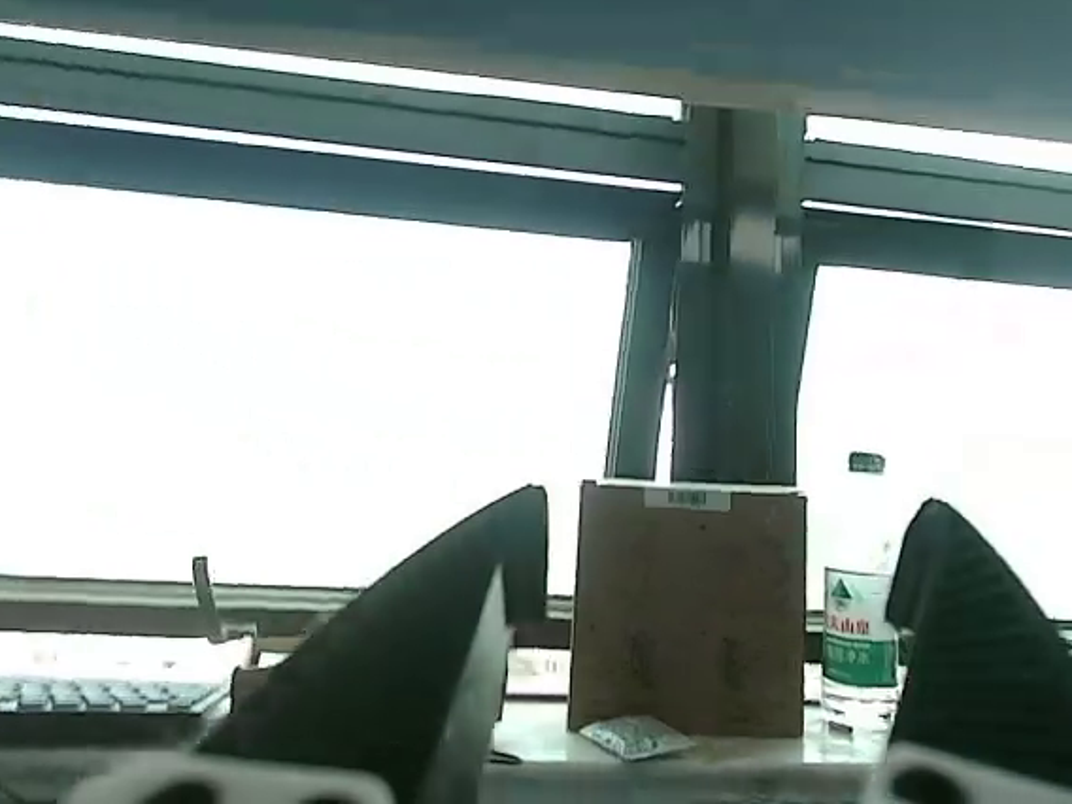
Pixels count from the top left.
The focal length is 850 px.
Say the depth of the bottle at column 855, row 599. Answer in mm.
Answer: 674 mm
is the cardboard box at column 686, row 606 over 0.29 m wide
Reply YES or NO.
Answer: NO
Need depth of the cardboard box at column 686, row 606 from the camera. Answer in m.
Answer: 0.632 m
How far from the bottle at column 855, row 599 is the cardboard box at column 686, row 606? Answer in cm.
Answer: 14.4 cm
